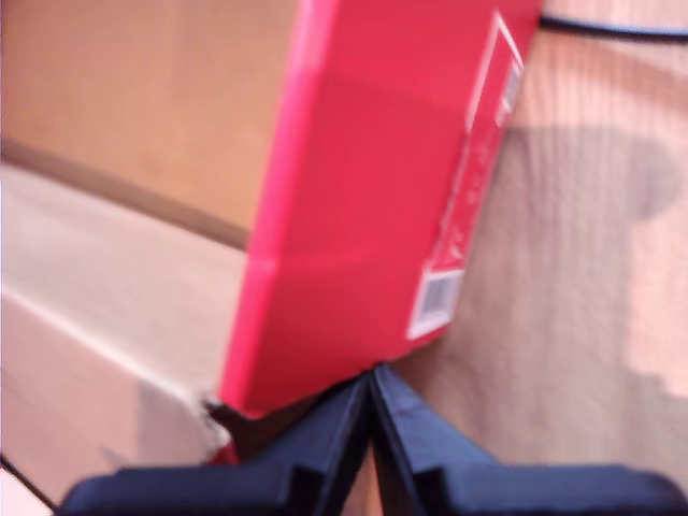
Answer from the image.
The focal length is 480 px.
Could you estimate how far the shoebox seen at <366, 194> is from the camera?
~9.9 centimetres

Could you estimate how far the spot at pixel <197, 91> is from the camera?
~23.4 centimetres

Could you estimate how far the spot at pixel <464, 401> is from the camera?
~17.5 centimetres

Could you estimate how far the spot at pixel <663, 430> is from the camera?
~14.6 centimetres

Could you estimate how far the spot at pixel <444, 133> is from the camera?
~12.2 centimetres

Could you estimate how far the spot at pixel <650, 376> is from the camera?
~14.8 centimetres

